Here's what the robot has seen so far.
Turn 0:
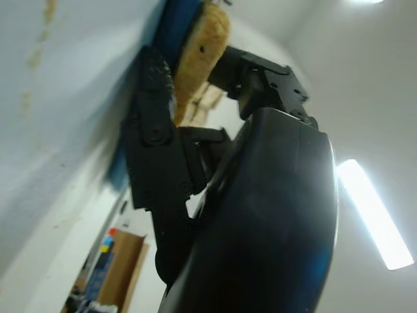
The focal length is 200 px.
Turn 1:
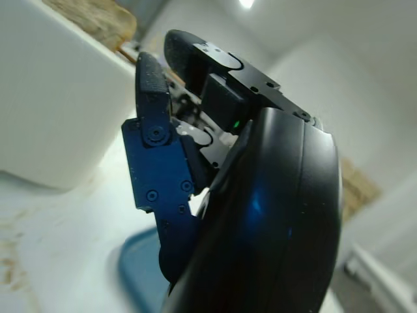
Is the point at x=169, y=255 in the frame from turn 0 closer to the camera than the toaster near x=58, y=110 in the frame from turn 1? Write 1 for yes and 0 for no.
1
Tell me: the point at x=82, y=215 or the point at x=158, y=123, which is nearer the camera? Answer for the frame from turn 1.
point at x=158, y=123
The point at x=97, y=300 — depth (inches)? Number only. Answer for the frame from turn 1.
6.3
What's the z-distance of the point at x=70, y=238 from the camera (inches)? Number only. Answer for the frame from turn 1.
7.4
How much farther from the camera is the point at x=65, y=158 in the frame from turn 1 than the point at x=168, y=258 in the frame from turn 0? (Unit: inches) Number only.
5.2
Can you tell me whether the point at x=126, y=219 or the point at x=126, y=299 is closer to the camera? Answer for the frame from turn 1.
point at x=126, y=299
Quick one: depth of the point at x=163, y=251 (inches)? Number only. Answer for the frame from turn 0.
2.7
